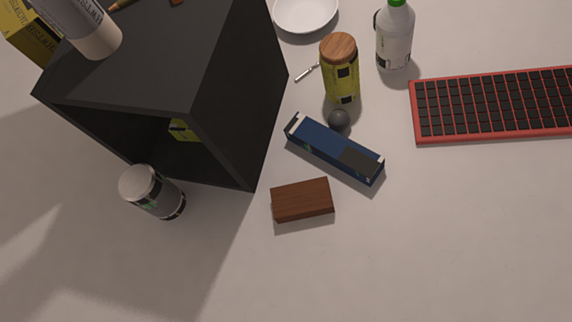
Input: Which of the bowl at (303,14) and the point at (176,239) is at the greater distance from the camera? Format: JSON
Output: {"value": "bowl at (303,14)"}
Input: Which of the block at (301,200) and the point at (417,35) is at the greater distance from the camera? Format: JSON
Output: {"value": "point at (417,35)"}
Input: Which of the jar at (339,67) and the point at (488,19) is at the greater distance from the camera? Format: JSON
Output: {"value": "point at (488,19)"}
